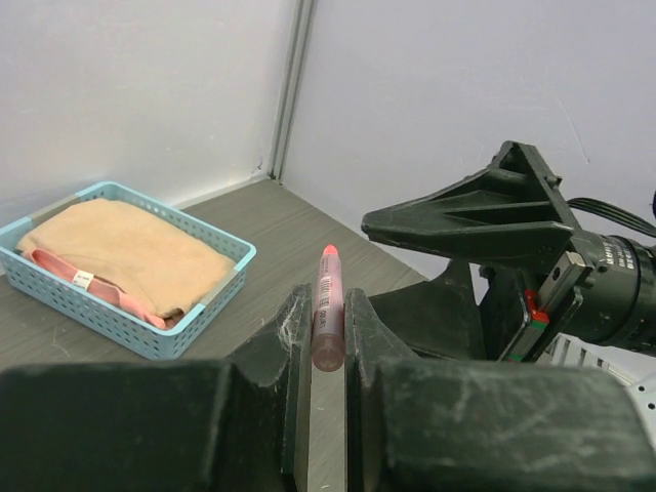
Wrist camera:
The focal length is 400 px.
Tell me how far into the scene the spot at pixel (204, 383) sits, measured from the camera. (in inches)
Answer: That's 1.5 inches.
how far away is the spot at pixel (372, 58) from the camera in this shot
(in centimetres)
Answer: Around 76.1 centimetres.
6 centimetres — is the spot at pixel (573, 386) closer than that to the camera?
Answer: yes
